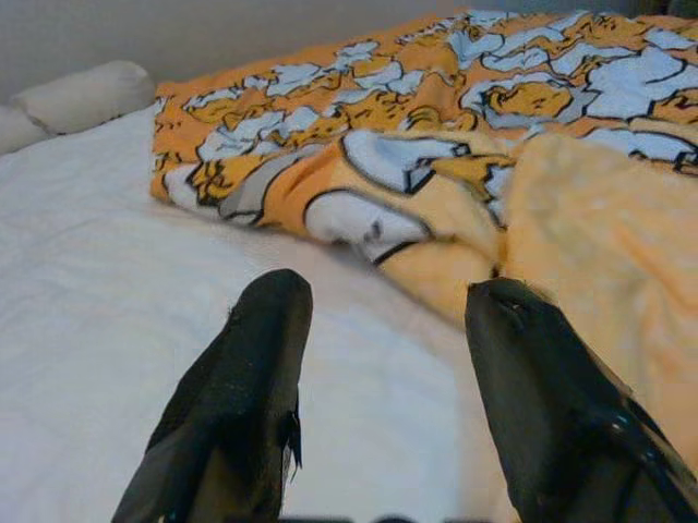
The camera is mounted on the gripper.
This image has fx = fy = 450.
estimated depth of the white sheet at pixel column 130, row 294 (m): 0.446
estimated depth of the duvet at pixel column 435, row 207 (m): 0.341
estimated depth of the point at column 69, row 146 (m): 0.901
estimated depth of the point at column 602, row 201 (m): 0.329
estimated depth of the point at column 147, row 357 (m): 0.369
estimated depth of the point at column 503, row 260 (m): 0.307
